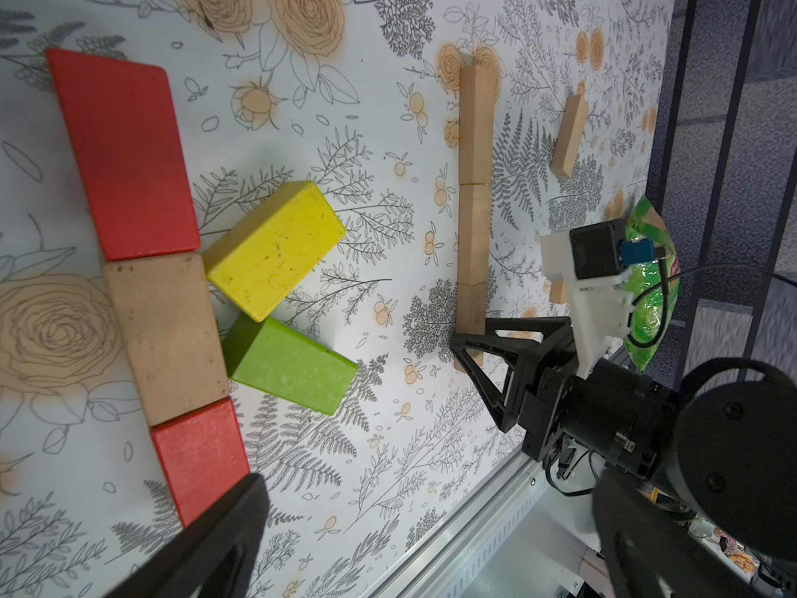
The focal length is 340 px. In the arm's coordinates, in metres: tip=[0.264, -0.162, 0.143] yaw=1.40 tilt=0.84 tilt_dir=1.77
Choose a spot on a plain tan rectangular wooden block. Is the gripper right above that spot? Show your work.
Plain tan rectangular wooden block: pixel (159, 297)
Going straight down, the gripper lands at: (282, 380)
Offset right in the image ≈ -0.041 m
Offset up in the image ≈ 0.044 m
Image right, in the arm's axes = (cos(yaw), sin(yaw)) = (cos(1.40), sin(1.40)) = (0.170, 0.985)
Image up, in the arm's axes = (-sin(yaw), cos(yaw)) = (-0.985, 0.170)
Move = offset right · image right + offset up · image up = -0.041 · (0.170, 0.985) + 0.044 · (-0.985, 0.170) = (-0.050, -0.033) m
New position = tip + move = (0.264, -0.162) + (-0.050, -0.033) = (0.214, -0.195) m
Length of the move = √((-0.050)² + (-0.033)²) = 0.060 m
Lined up (within 0.02 m)? 0.060 ≥ 0.02, so no
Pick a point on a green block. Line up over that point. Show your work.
Green block: pixel (276, 360)
Going straight down, the gripper lands at: (282, 380)
Offset right in the image ≈ -0.002 m
Offset up in the image ≈ 0.011 m
Image right, in the arm's axes = (cos(yaw), sin(yaw)) = (cos(1.40), sin(1.40)) = (0.170, 0.985)
Image up, in the arm's axes = (-sin(yaw), cos(yaw)) = (-0.985, 0.170)
Move = offset right · image right + offset up · image up = -0.002 · (0.170, 0.985) + 0.011 · (-0.985, 0.170) = (-0.011, 0.000) m
New position = tip + move = (0.264, -0.162) + (-0.011, 0.000) = (0.253, -0.162) m
Length of the move = √((-0.011)² + 0.000²) = 0.011 m
Lined up to begin with (within 0.02 m)? 0.011 < 0.02, so yes
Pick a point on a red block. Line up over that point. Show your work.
Red block: pixel (113, 94)
Going straight down, the gripper lands at: (282, 380)
Offset right in the image ≈ -0.046 m
Offset up in the image ≈ 0.106 m
Image right, in the arm's axes = (cos(yaw), sin(yaw)) = (cos(1.40), sin(1.40)) = (0.170, 0.985)
Image up, in the arm's axes = (-sin(yaw), cos(yaw)) = (-0.985, 0.170)
Move = offset right · image right + offset up · image up = -0.046 · (0.170, 0.985) + 0.106 · (-0.985, 0.170) = (-0.112, -0.027) m
New position = tip + move = (0.264, -0.162) + (-0.112, -0.027) = (0.152, -0.189) m
Length of the move = √((-0.112)² + (-0.027)²) = 0.115 m
Lined up to begin with (within 0.02 m)? 0.115 ≥ 0.02, so no
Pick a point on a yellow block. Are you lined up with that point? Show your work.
Yellow block: pixel (259, 260)
Going straight down, the gripper lands at: (282, 380)
Offset right in the image ≈ -0.006 m
Offset up in the image ≈ 0.054 m
Image right, in the arm's axes = (cos(yaw), sin(yaw)) = (cos(1.40), sin(1.40)) = (0.170, 0.985)
Image up, in the arm's axes = (-sin(yaw), cos(yaw)) = (-0.985, 0.170)
Move = offset right · image right + offset up · image up = -0.006 · (0.170, 0.985) + 0.054 · (-0.985, 0.170) = (-0.054, 0.003) m
New position = tip + move = (0.264, -0.162) + (-0.054, 0.003) = (0.210, -0.159) m
Length of the move = √((-0.054)² + 0.003²) = 0.054 m
Lined up (within 0.02 m)? 0.054 ≥ 0.02, so no
